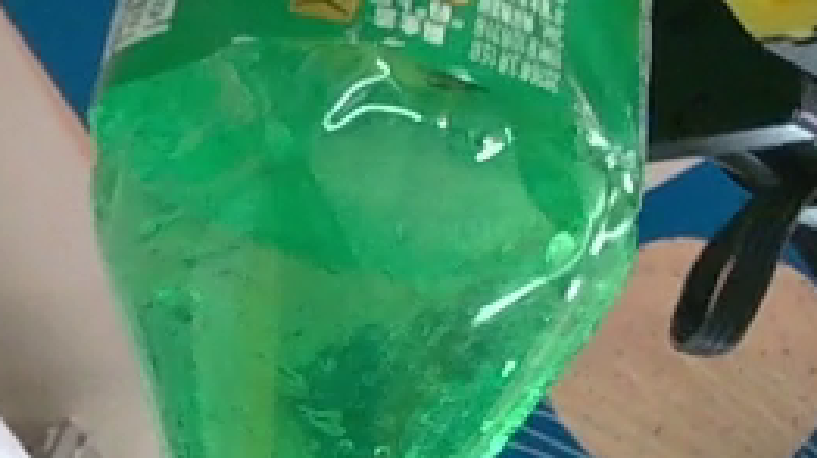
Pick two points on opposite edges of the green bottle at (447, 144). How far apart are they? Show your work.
True size ≈ 5.4 cm
Edge pixels: (98, 144), (640, 144)
Apparent size = 640 - 98 = 542 px
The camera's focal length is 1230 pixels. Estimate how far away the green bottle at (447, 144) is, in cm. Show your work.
Distance = focal length · true size / apparent size = 1230 · 5.4 / 542 = 12.3 cm
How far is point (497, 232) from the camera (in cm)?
11.2
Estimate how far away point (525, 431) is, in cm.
75.4
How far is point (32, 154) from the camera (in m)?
0.742
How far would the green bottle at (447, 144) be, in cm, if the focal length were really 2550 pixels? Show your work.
Distance = focal length · true size / apparent size = 2550 · 5.4 / 542 = 25.4 cm
